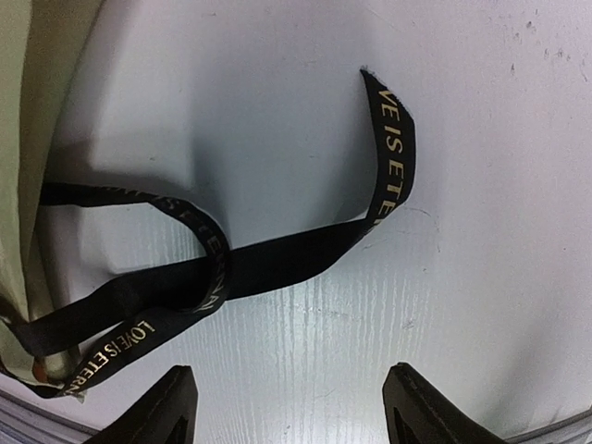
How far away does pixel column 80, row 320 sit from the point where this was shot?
136 mm.
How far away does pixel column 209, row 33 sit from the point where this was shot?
133 mm.
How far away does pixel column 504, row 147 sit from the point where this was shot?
135 mm.
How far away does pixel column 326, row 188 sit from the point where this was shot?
147 mm.
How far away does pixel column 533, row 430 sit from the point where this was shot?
180 mm.
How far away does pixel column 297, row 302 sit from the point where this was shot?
161 mm.
